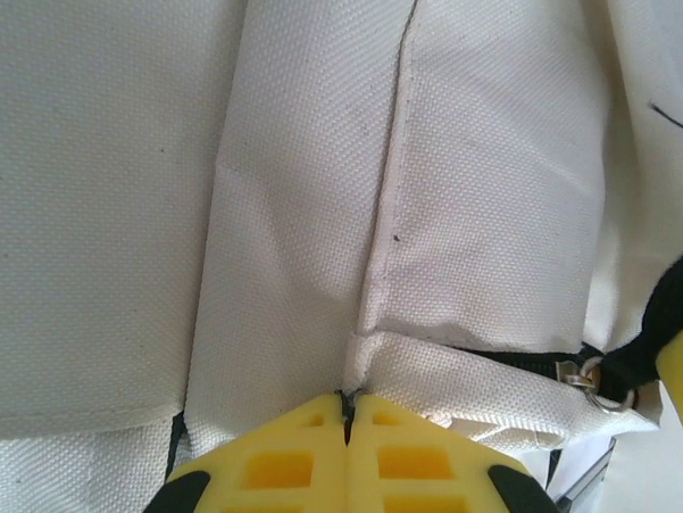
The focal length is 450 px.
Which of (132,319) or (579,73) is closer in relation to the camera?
(132,319)

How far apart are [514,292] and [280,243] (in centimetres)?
5.7

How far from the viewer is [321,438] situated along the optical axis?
2.87 inches

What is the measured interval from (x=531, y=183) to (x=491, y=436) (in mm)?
60

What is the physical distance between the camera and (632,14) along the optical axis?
0.115 metres

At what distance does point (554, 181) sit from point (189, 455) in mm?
107

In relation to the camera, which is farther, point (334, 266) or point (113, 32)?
point (334, 266)

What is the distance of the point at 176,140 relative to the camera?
0.259 feet

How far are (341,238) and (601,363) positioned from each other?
0.087 meters

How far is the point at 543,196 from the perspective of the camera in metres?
0.108

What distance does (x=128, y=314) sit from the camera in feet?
0.267

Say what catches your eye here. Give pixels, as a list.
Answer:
- metal zip ring (597,389)

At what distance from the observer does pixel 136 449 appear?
88mm

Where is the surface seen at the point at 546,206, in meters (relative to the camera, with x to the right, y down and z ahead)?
(0.050, -0.012, 0.109)

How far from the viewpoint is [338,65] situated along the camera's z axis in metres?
0.080

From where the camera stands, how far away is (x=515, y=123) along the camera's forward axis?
0.101 m

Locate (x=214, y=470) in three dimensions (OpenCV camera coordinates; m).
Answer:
(-0.018, 0.031, 0.064)

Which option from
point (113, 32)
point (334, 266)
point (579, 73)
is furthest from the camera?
point (579, 73)
